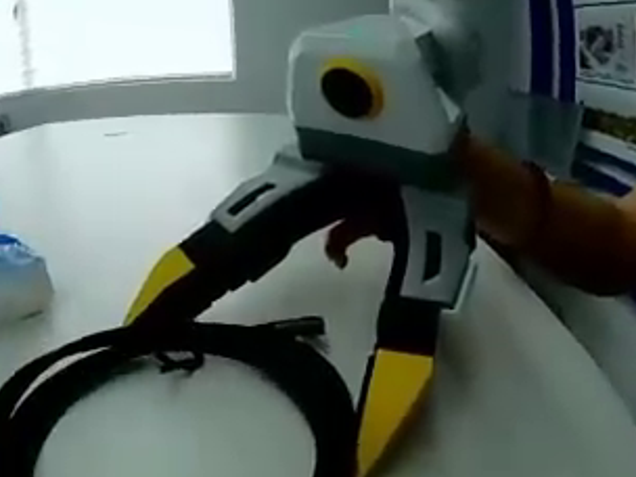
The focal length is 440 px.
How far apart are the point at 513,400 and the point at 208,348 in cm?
14.5

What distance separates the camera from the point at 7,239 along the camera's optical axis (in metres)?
0.204

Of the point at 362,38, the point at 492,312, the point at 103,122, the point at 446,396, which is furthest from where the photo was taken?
the point at 103,122

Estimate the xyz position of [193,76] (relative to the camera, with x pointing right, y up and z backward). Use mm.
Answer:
(-541, 784, -1944)

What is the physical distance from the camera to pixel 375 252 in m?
0.333

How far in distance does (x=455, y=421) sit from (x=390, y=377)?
0.055 metres

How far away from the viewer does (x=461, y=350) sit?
21.9cm

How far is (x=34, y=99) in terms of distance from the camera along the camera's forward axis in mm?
1860

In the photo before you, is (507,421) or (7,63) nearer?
(507,421)

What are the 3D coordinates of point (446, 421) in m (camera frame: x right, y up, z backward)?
(0.058, -0.071, -0.167)

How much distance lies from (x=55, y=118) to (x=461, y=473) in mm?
2331

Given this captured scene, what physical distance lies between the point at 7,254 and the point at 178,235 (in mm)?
157

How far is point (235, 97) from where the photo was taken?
77.78 inches

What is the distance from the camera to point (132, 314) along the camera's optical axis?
17.3cm

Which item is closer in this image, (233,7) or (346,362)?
(346,362)

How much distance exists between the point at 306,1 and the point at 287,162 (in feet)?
6.379

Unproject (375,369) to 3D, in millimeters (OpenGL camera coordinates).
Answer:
(20, -41, -138)

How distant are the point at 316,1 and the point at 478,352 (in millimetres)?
1989

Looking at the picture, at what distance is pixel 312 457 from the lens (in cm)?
14.1

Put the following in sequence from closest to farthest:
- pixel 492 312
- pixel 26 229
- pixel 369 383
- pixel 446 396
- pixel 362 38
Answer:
pixel 369 383, pixel 362 38, pixel 446 396, pixel 492 312, pixel 26 229

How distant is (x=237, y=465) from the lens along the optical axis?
132 millimetres

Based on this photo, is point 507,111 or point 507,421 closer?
point 507,421

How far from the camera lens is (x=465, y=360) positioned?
21.0 centimetres
